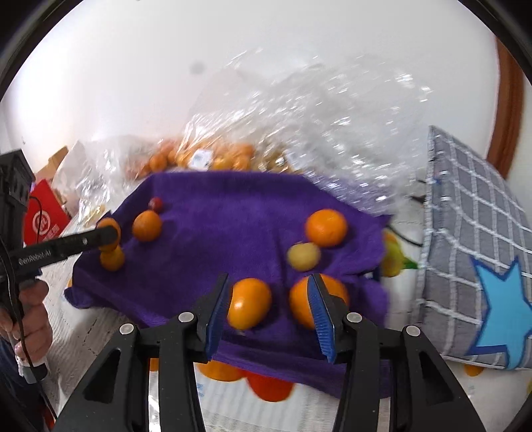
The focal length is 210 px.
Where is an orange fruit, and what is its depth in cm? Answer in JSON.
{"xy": [326, 227], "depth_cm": 19.0}
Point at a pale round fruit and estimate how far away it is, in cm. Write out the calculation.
Location: (303, 257)
Opposite edges: (287, 258), (320, 256)
Apparent size = sqrt((320 - 287)^2 + (258 - 256)^2) = 33 px
True size: about 3.0 cm
Distance = focal length * true size / apparent size = 210 * 3.0 / 33 = 19.1 cm
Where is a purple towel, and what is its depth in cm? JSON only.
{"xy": [237, 224], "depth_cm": 24.1}
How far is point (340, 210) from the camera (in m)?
0.215
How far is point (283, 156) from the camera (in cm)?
28.3
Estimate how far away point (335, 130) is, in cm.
24.1
